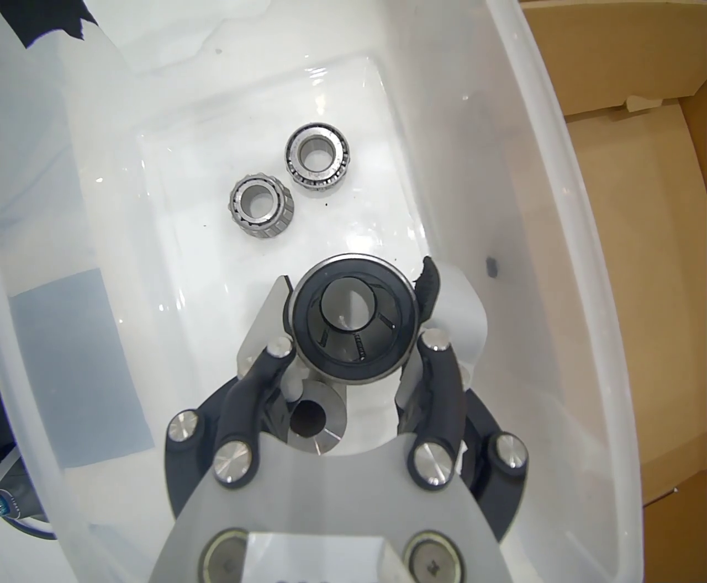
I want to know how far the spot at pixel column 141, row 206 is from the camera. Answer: The spot at pixel column 141, row 206 sits about 17.0 centimetres away.
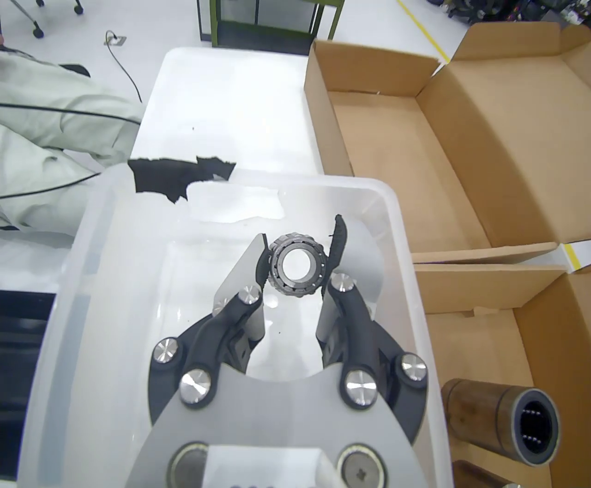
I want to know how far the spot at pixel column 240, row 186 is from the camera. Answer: The spot at pixel column 240, row 186 sits about 14.7 centimetres away.
